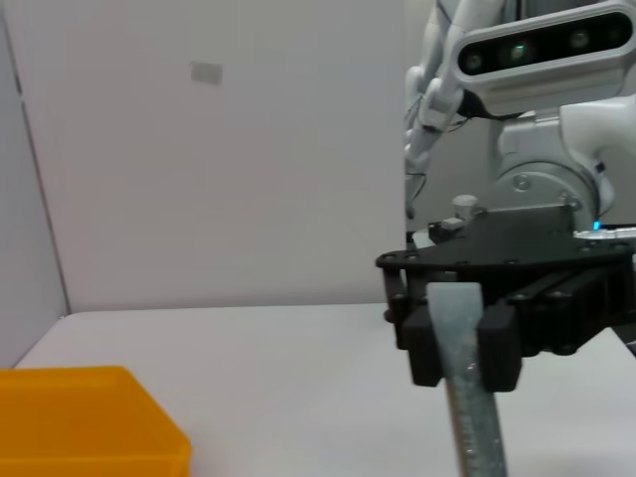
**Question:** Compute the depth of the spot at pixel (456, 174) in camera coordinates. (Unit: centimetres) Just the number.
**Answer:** 262.8

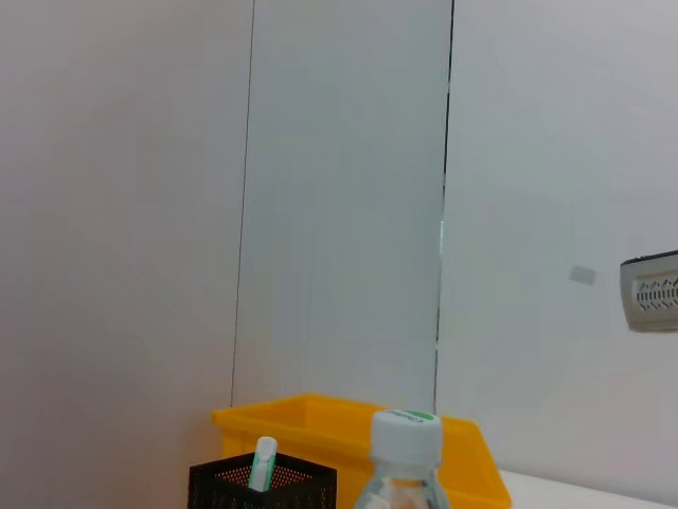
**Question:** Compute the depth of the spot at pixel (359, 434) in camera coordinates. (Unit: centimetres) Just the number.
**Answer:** 62.3

